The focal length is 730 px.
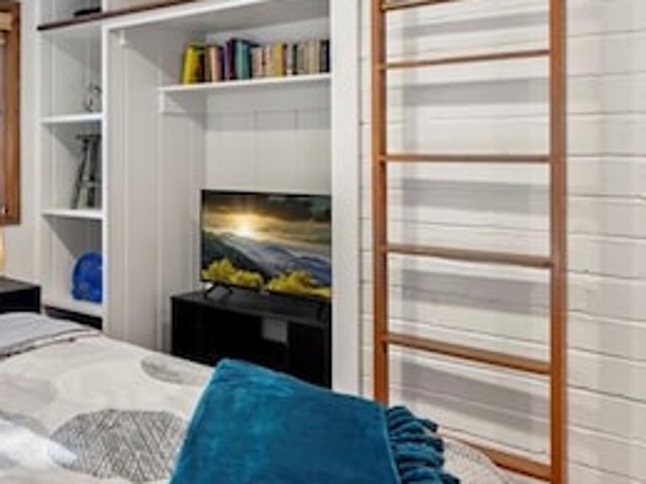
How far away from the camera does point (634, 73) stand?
2289 millimetres

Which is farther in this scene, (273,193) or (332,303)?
(273,193)

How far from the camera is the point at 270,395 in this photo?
1480 millimetres

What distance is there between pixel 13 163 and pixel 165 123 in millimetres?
833

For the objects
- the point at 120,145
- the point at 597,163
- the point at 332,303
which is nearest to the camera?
the point at 597,163

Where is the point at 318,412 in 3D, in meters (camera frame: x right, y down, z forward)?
(-0.02, 0.31, 1.41)

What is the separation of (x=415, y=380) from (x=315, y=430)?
146 cm

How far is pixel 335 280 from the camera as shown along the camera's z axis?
2.78m

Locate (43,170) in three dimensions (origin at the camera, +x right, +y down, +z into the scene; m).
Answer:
(-1.49, -0.37, 3.65)

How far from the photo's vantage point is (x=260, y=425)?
1.33m

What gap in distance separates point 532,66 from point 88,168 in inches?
92.7

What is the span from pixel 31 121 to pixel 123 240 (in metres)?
0.86

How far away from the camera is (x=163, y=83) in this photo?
3.52 metres

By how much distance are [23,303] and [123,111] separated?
3.33 ft

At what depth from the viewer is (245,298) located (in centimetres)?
329

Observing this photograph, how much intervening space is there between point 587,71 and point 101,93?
229 centimetres

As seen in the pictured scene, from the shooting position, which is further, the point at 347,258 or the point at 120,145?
the point at 120,145

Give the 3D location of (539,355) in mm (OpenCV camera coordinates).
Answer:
(630, 334, 2517)

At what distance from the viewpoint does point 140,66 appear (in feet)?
11.2

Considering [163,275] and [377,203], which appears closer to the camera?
[377,203]

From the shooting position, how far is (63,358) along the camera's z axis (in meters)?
1.85

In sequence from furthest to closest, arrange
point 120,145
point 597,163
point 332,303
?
point 120,145 > point 332,303 > point 597,163

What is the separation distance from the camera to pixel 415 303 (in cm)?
271
